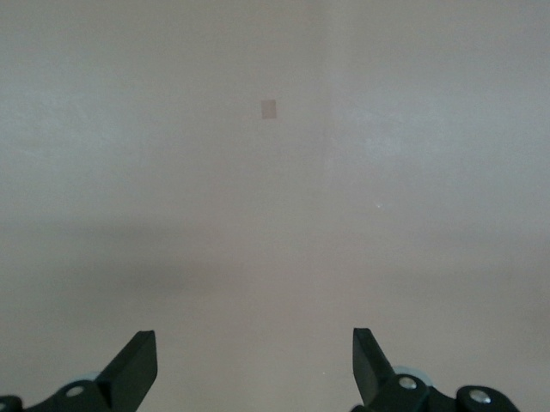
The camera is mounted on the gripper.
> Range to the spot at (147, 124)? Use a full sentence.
The range from the camera to the spot at (147, 124) is 53.9 cm.
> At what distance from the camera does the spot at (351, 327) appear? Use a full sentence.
In camera coordinates, the spot at (351, 327) has a depth of 59.8 cm.
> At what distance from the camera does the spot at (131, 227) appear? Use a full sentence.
From where the picture was taken, the spot at (131, 227) is about 55.8 cm away.
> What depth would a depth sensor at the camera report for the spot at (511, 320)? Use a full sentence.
The camera sees the spot at (511, 320) at a depth of 61.1 cm.
